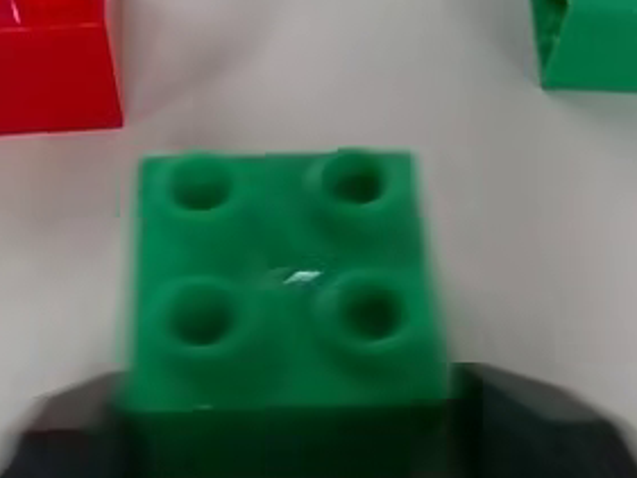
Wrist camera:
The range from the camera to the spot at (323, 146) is 0.130 m.
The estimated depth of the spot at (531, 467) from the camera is 0.076 m.
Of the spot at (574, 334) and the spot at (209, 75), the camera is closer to the spot at (574, 334).
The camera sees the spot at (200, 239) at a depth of 0.090 m.
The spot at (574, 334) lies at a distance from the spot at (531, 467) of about 0.039 m.
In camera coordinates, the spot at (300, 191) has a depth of 0.093 m.
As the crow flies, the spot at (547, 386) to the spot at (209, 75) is 0.074 m.
